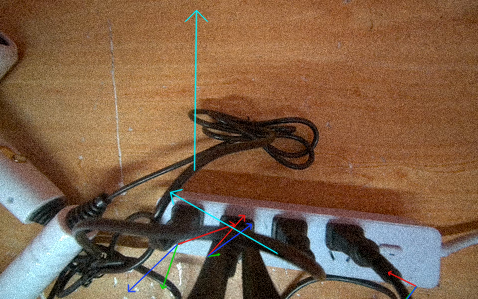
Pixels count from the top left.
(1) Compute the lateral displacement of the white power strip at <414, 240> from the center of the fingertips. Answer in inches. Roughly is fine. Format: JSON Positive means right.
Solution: {"right_in": 5}
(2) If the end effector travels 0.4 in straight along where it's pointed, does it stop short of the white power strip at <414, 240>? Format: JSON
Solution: {"value": true}
